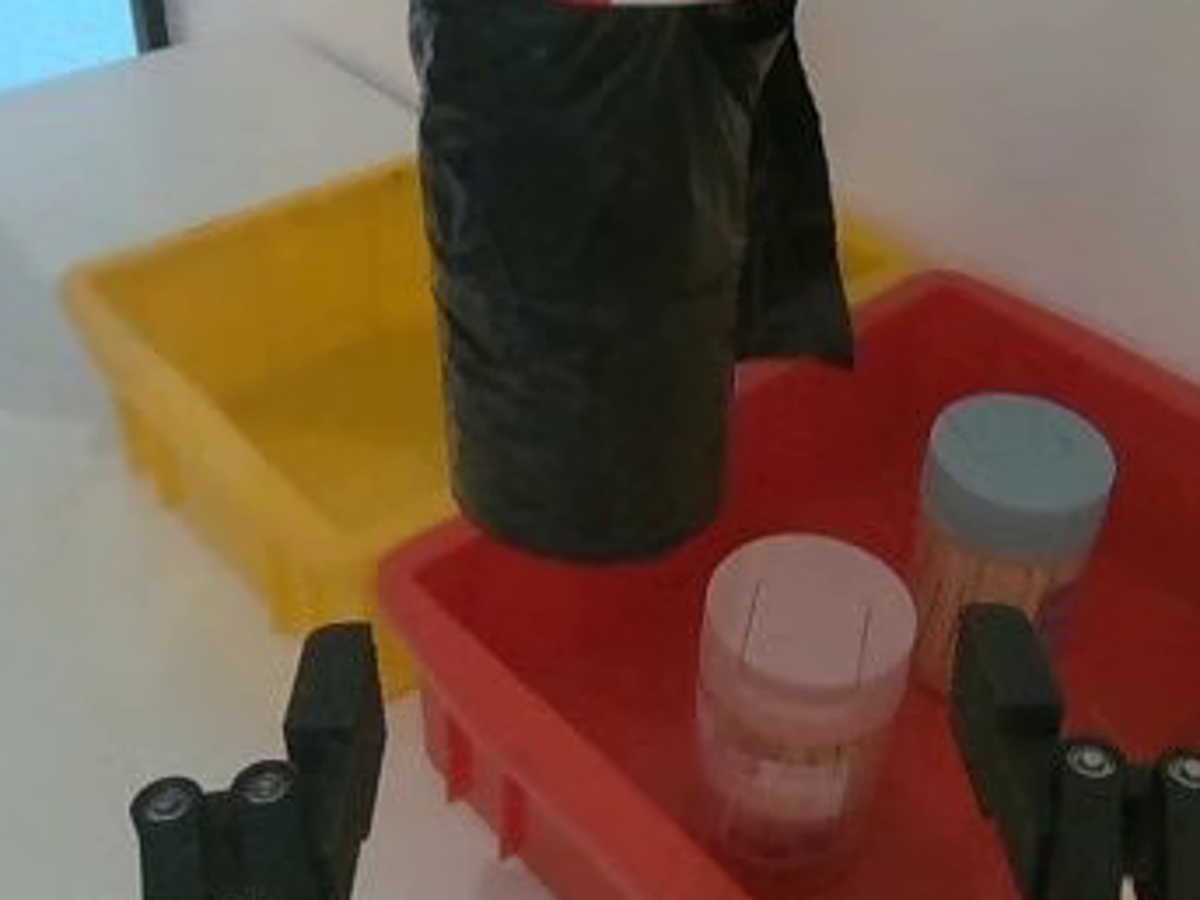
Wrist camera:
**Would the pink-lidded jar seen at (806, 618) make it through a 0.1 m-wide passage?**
yes

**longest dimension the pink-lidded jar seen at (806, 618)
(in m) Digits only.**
0.085

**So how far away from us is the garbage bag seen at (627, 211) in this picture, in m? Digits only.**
0.176

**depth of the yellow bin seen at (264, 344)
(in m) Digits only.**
0.515

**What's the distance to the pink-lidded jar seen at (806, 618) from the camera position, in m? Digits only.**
0.322

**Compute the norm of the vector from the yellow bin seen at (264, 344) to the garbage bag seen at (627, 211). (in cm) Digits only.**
36.3

